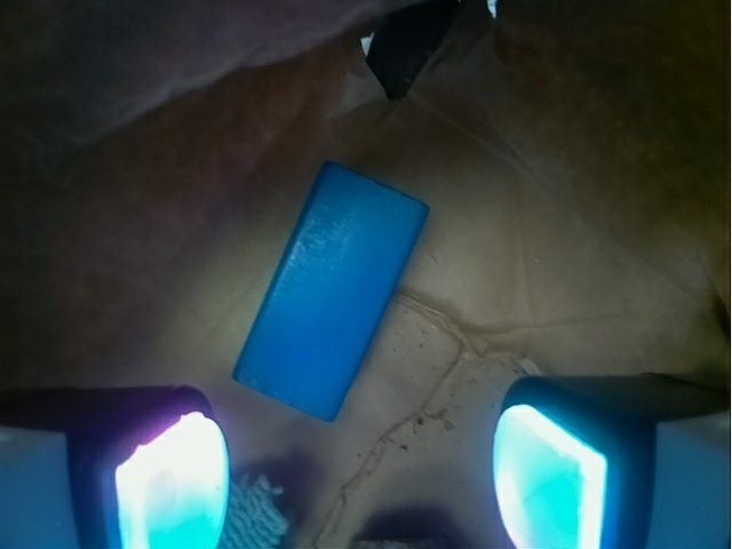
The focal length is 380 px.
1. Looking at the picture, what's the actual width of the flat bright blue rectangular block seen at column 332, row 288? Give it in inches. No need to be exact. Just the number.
1
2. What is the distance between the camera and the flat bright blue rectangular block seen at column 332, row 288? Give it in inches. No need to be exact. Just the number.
4
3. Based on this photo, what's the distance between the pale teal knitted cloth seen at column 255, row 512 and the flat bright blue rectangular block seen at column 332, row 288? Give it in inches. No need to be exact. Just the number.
3
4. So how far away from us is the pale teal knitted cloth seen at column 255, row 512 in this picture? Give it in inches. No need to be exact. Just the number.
4
